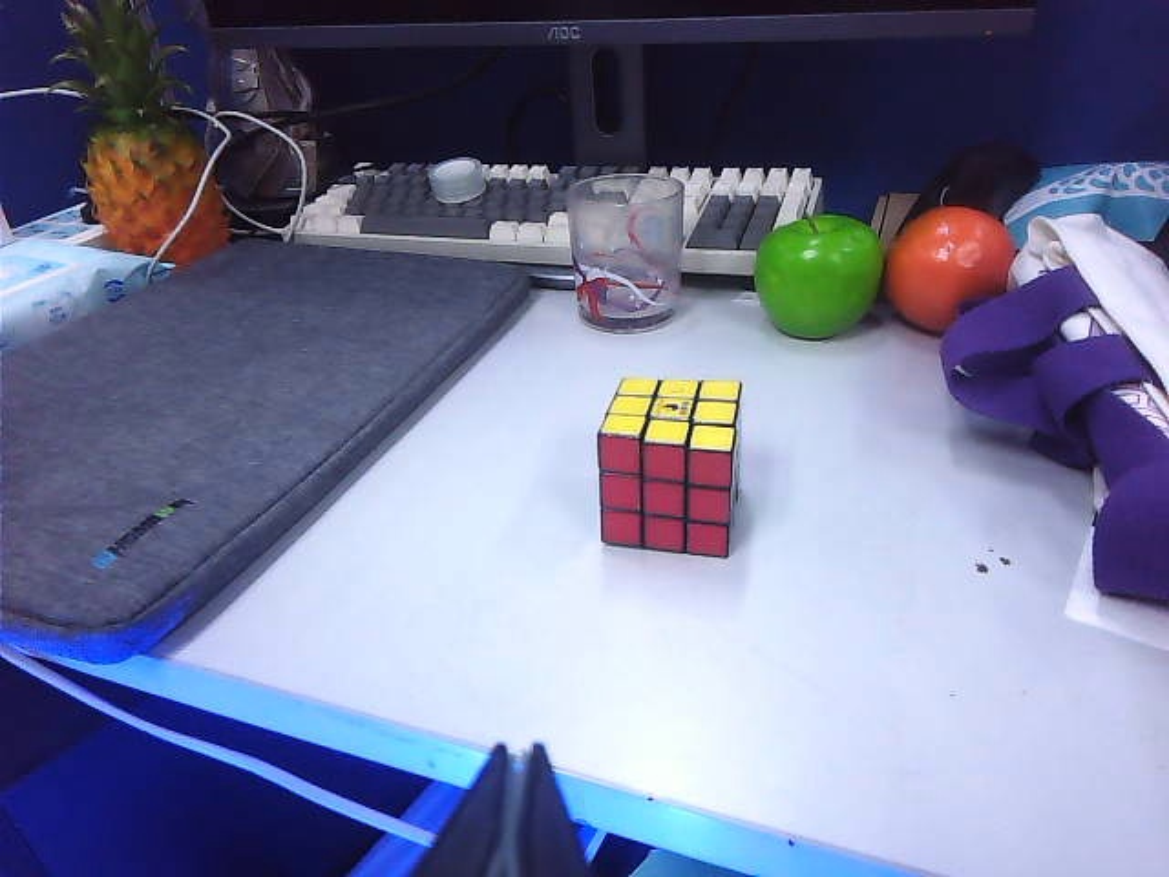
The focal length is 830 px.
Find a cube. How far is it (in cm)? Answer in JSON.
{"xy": [667, 437], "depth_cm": 33.9}
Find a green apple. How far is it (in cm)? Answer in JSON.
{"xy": [817, 265], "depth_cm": 50.4}
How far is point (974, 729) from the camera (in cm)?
27.9
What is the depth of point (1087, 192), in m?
0.548
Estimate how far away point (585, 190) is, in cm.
57.8
